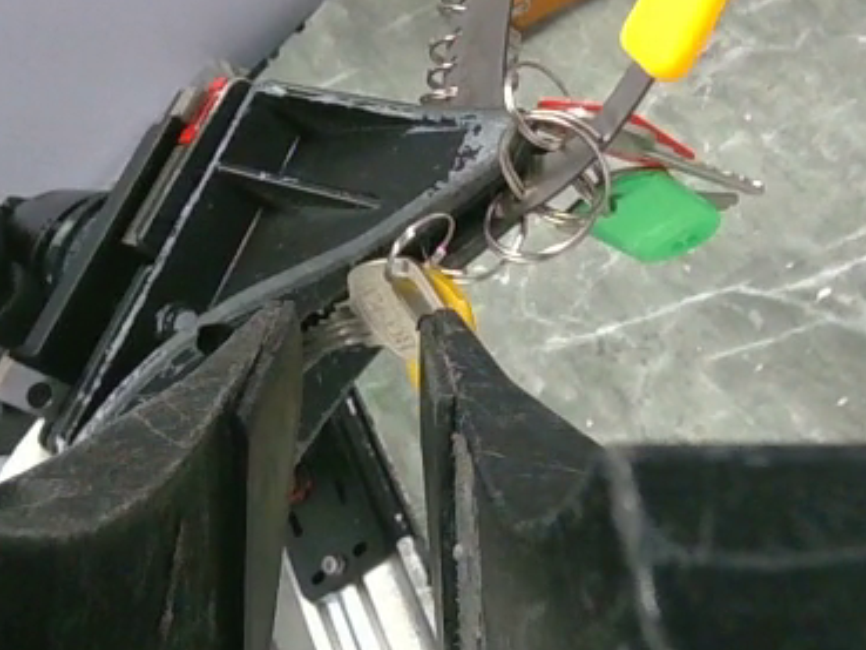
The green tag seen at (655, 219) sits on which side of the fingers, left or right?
Right
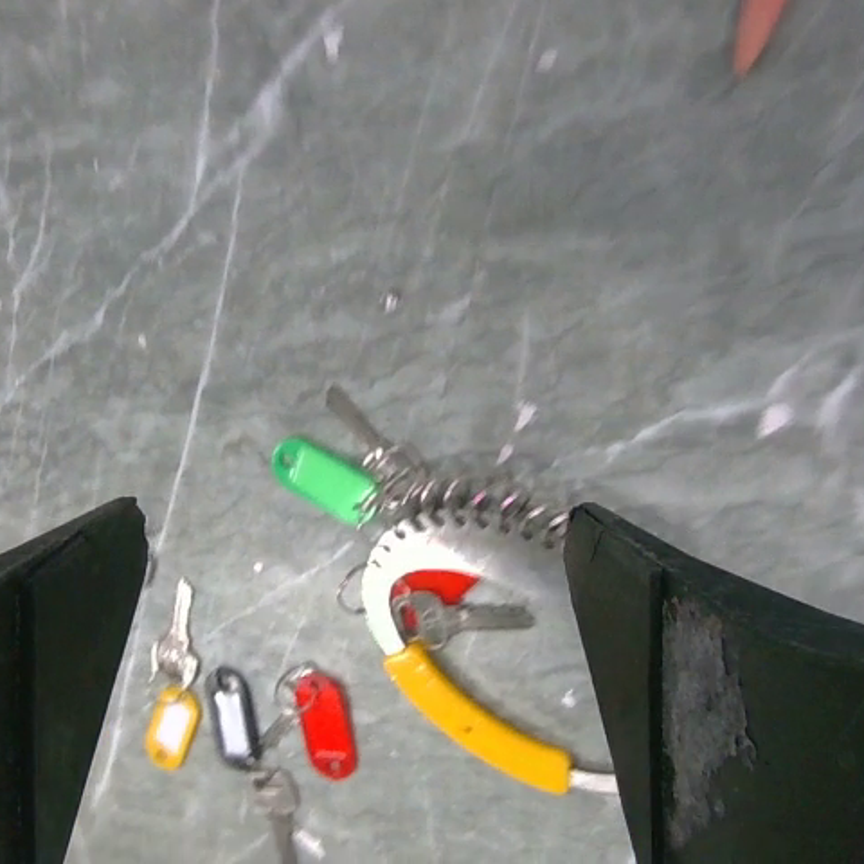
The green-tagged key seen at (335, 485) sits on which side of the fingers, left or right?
Left
